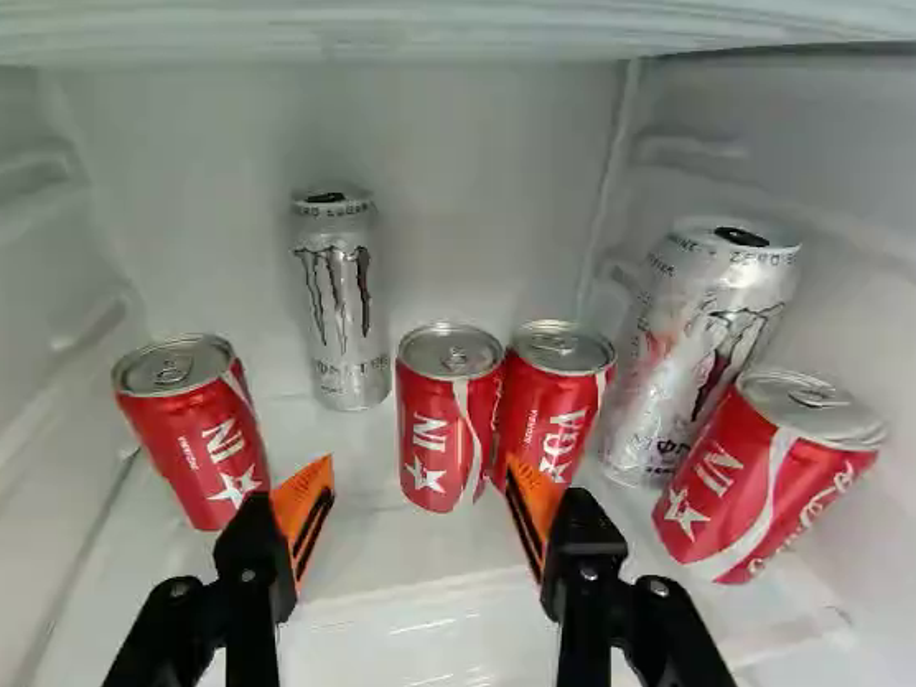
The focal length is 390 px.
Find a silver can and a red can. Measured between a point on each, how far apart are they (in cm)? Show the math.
Silver can: pixel (717, 284), depth ≈ 17.5 cm
Red can: pixel (182, 392), depth ≈ 17.7 cm
Difference in the image plane ≈ 24.6 cm
Depth difference = 17.7 - 17.5 = 0.2 cm
Total distance = √(difference in the image plane² + depth difference²) = √(24.6² + 0.2²) = 24.6 cm
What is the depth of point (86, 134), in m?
0.235
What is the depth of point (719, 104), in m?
0.222
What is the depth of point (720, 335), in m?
0.184
